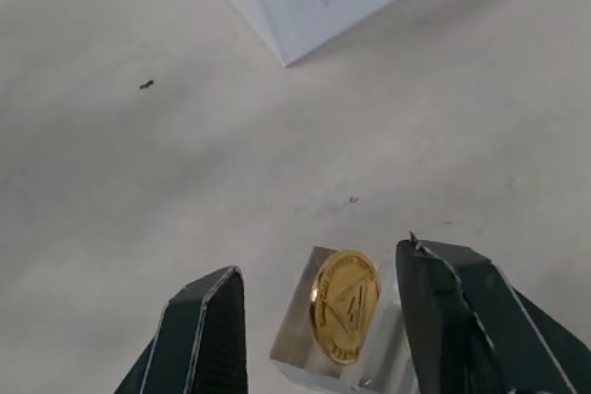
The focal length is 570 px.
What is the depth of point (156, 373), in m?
0.069
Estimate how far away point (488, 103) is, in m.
0.162
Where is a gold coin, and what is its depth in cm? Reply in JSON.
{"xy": [347, 287], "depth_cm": 11.0}
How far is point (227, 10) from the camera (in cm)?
22.3
